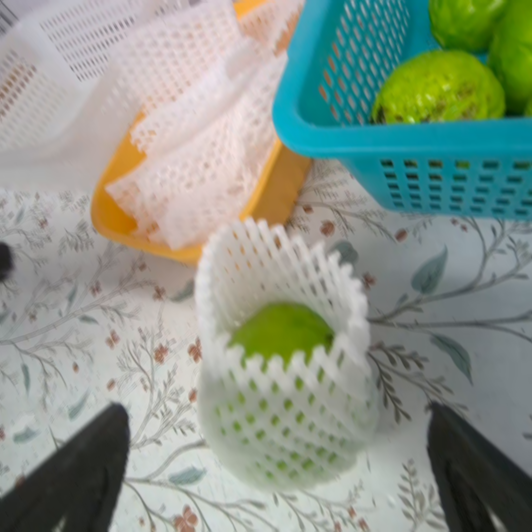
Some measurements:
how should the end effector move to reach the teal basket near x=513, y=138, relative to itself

right by 7.5 centimetres; up by 7.2 centimetres; forward by 4.3 centimetres

